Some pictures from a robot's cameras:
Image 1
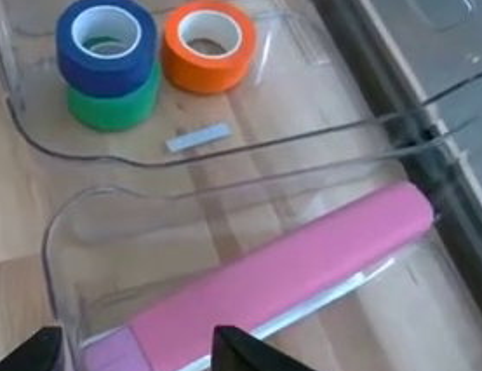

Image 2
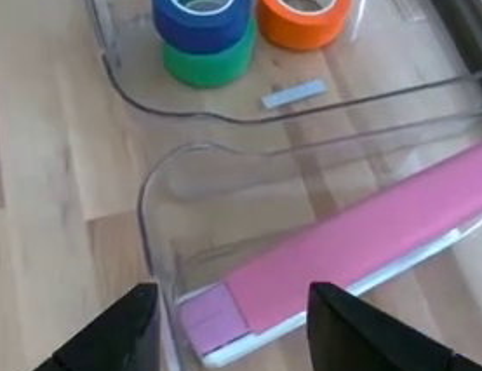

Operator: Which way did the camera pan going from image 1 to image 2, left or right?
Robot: left
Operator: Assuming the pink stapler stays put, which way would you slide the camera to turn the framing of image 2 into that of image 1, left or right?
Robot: right
